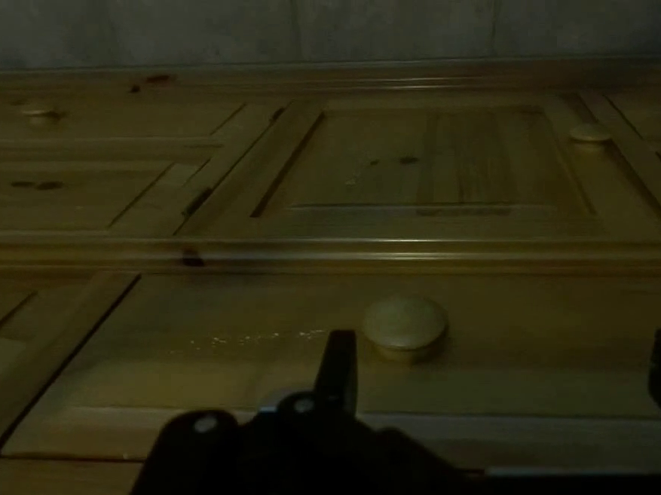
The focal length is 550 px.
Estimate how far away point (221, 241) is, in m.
0.396
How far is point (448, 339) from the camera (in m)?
0.312
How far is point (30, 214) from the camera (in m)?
0.476
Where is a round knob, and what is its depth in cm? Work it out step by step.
Position in the image: (406, 325)
Edges: (363, 321), (447, 334)
Apparent size = sqrt((447 - 363)**2 + (334 - 321)**2) = 85 px
Physical size ~ 4.7 cm
Distance from the camera = focal length * physical size / apparent size = 550 * 4.7 / 85 = 30.4 cm
